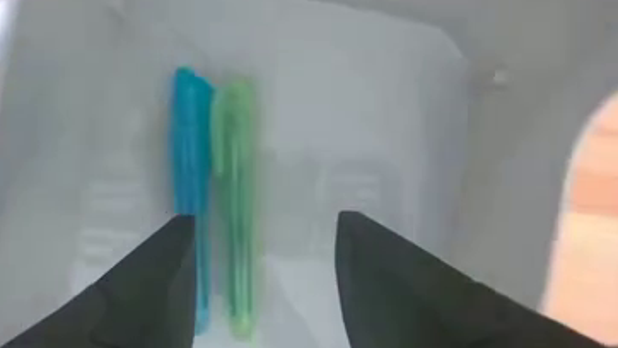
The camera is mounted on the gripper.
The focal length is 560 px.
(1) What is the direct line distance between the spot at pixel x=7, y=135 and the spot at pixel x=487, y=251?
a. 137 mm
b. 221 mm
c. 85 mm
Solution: a
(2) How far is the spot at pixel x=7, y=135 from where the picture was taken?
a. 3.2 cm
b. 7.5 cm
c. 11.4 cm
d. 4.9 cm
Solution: c
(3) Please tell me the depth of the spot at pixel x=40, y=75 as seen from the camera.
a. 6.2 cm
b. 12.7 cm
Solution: b
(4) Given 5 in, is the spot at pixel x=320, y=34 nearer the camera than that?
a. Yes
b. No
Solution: b
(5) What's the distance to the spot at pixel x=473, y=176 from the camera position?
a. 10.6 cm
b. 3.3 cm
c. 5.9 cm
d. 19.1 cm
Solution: d
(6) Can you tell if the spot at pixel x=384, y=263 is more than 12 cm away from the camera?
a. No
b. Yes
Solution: a
